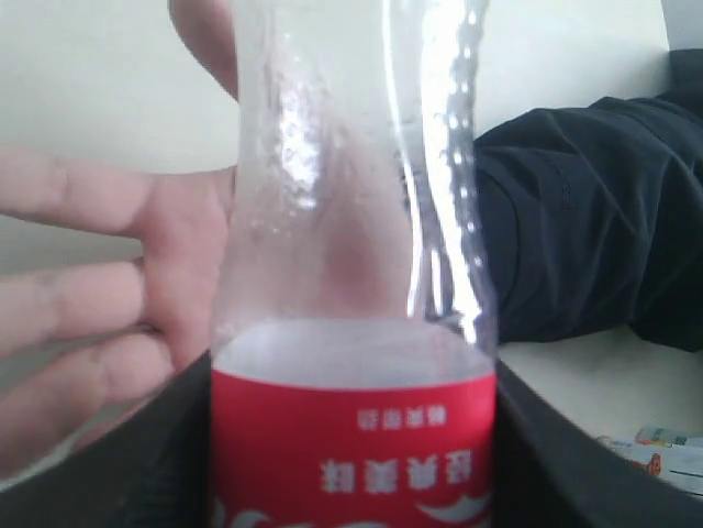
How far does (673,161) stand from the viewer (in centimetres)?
30.6

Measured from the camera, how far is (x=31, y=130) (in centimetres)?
20.3

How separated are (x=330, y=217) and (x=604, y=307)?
0.825ft

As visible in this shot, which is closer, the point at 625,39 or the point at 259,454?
the point at 259,454

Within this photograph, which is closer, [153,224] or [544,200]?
[153,224]

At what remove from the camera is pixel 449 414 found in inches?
3.20

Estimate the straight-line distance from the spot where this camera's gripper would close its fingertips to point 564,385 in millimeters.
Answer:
314

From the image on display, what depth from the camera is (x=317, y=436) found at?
7.8 cm

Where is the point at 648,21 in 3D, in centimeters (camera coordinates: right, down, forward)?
(32.6, -23.7, 59.5)

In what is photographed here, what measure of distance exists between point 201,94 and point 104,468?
0.206 meters

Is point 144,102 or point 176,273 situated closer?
point 176,273

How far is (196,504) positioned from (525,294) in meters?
0.198

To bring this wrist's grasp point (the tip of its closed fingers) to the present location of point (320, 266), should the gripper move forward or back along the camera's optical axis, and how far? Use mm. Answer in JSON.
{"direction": "back", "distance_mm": 24}

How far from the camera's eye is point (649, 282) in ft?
1.064

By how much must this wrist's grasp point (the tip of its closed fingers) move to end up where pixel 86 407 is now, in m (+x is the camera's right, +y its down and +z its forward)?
(-0.066, 0.009, 0.014)

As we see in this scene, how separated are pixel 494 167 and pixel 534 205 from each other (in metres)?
0.026

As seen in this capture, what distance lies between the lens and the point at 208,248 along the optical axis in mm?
161

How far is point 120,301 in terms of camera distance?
0.480 ft

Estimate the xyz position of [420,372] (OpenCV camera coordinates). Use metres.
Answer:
(0.011, 0.020, 0.082)

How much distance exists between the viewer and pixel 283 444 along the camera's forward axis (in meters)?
0.079

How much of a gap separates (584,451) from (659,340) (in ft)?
1.218

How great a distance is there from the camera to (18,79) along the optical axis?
203 mm

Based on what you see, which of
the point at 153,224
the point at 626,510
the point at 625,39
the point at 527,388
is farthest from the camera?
the point at 625,39

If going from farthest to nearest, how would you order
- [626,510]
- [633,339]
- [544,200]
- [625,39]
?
[625,39] → [633,339] → [544,200] → [626,510]

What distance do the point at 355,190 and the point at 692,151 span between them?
306 mm

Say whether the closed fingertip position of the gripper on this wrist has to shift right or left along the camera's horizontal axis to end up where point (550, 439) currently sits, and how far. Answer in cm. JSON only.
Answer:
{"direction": "right", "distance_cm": 2.8}

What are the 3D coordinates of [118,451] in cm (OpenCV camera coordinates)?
(-3.1, 2.9, 7.4)
